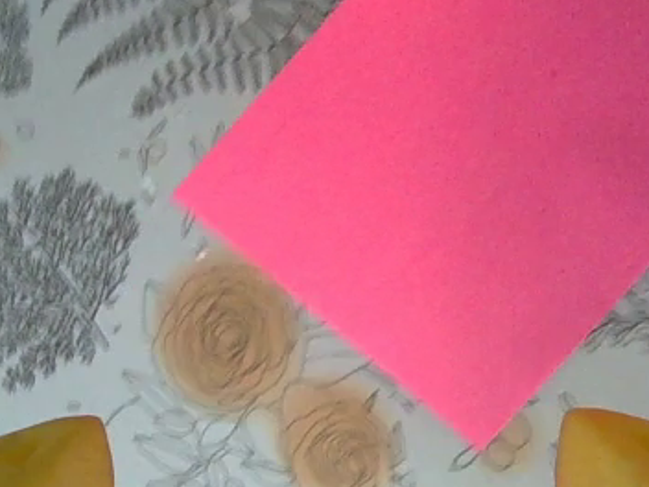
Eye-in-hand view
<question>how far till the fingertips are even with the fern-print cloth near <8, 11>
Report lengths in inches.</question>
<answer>Roughly 6.5 inches ahead of the tips.</answer>
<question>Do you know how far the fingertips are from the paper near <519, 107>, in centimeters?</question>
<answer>I'd put it at 8.9 centimeters.</answer>
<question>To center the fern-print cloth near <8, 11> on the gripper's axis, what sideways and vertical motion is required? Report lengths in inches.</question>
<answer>It's 4.1 inches to the left and 0.9 inches up in the gripper's frame.</answer>
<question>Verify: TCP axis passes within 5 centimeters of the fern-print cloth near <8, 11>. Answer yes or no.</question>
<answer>no</answer>
